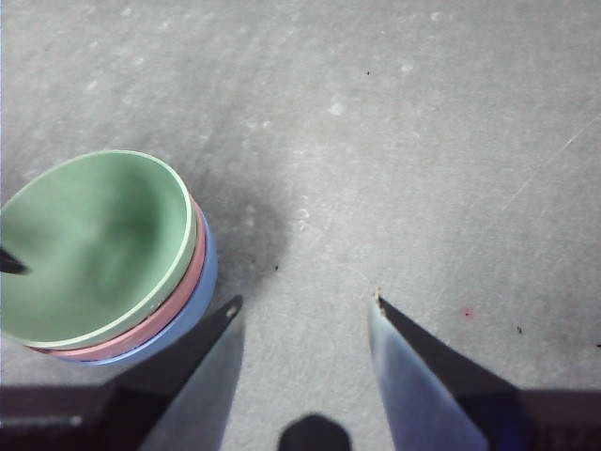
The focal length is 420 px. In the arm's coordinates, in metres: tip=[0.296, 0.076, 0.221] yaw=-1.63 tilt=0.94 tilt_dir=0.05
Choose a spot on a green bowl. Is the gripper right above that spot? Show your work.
Green bowl: pixel (89, 244)
Going straight down, the gripper lands at: (347, 412)
Offset right in the picture ≈ -0.214 m
Offset up in the picture ≈ 0.131 m
Picture right, in the arm's axes = (cos(yaw), sin(yaw)) = (cos(-1.63), sin(-1.63)) = (-0.059, -0.998)
Picture up, in the arm's axes = (-sin(yaw), cos(yaw)) = (0.998, -0.059)
Move = offset right · picture right + offset up · picture up = -0.214 · (-0.059, -0.998) + 0.131 · (0.998, -0.059) = (0.143, 0.206) m
Target = tip + move = (0.296, 0.076) + (0.143, 0.206) = (0.439, 0.282) m
Distance to move = √(0.143² + 0.206²) = 0.251 m
Lined up (within 0.02 m)? 0.251 ≥ 0.02, so no
